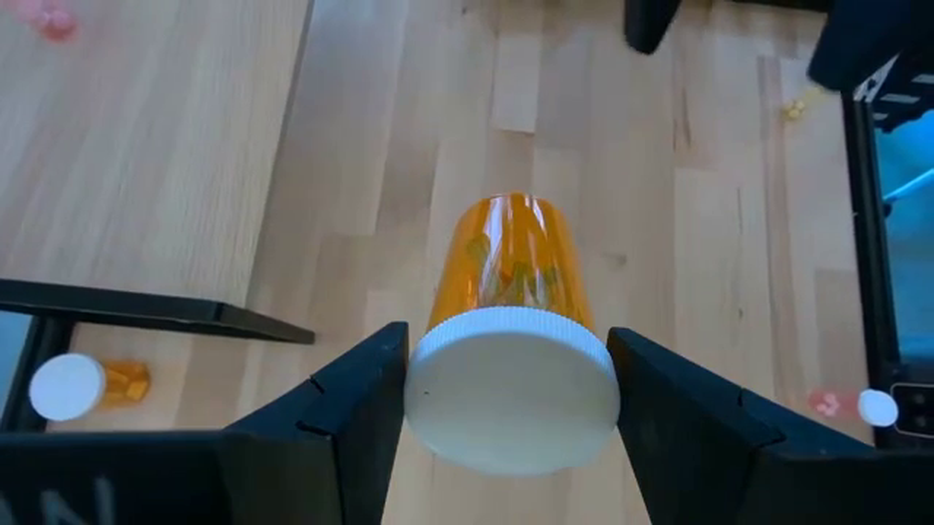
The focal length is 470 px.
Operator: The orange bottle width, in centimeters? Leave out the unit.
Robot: 3.6
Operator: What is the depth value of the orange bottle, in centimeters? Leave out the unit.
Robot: 11.2
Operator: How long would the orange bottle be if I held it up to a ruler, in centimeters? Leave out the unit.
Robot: 7.6
